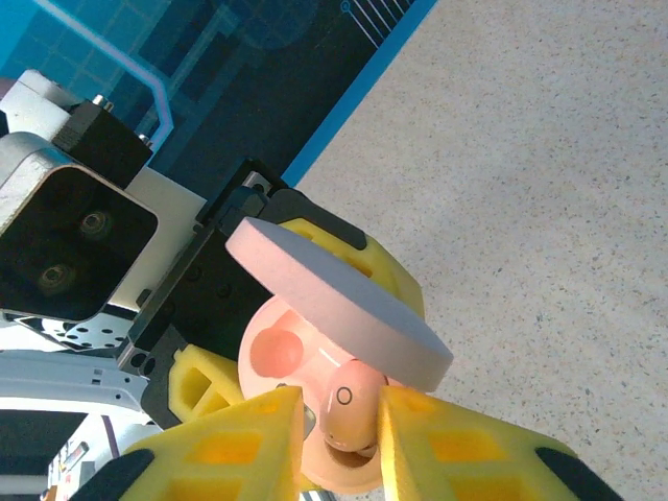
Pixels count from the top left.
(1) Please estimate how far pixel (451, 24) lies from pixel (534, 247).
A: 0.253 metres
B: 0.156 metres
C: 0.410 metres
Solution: C
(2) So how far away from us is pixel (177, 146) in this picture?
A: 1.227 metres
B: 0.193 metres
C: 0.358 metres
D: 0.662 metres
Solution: D
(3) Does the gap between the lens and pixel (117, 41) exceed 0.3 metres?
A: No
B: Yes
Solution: B
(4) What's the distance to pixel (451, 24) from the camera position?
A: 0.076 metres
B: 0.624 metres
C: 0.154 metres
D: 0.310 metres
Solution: B
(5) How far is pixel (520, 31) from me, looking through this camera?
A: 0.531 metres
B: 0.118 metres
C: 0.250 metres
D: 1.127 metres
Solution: A
